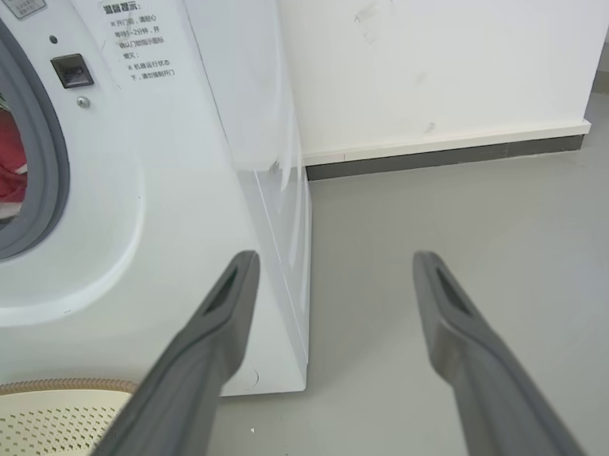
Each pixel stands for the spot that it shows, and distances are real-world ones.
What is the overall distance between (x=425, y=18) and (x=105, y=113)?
685mm

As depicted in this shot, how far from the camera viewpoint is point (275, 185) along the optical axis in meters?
0.467

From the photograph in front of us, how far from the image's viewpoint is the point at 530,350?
556 mm

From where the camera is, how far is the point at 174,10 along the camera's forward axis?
0.798ft

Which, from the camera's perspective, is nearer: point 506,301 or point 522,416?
point 522,416

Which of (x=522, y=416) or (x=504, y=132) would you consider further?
(x=504, y=132)

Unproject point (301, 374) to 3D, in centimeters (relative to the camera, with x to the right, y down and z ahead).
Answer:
(-0.5, 19.8, 52.4)

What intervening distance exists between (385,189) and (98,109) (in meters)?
0.721

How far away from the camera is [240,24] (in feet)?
1.292

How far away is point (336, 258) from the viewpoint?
0.783 m

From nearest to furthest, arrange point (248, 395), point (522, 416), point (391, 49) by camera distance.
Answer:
1. point (522, 416)
2. point (248, 395)
3. point (391, 49)

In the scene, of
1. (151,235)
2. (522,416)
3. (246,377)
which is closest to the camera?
(522,416)

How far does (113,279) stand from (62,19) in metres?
0.236

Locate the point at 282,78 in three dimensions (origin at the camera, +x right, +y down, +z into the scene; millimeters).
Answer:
(-38, -257, 679)

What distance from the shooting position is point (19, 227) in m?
0.381

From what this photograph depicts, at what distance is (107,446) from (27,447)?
644 mm

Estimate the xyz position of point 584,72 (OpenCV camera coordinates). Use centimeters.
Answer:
(60.5, -33.8, 80.5)

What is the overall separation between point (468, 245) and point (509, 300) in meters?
0.145

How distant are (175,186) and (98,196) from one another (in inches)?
3.39

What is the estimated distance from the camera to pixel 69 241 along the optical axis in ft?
1.302

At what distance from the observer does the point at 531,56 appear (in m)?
0.793

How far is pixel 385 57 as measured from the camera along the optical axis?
2.681 feet

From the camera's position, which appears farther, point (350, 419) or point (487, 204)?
point (487, 204)
